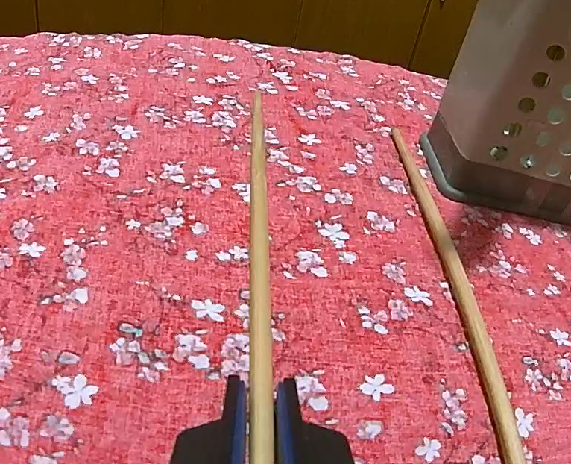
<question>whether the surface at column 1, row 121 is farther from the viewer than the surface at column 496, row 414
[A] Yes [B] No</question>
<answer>A</answer>
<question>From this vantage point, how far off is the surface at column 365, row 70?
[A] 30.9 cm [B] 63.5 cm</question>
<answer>A</answer>
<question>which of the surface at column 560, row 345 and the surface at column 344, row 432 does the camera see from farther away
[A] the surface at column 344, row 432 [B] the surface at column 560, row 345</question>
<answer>B</answer>
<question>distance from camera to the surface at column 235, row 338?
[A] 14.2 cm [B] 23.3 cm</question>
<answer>A</answer>
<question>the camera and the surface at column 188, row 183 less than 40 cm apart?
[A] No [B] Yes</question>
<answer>B</answer>
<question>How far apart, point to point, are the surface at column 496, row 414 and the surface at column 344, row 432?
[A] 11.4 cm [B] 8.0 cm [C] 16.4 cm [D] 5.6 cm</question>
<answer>D</answer>
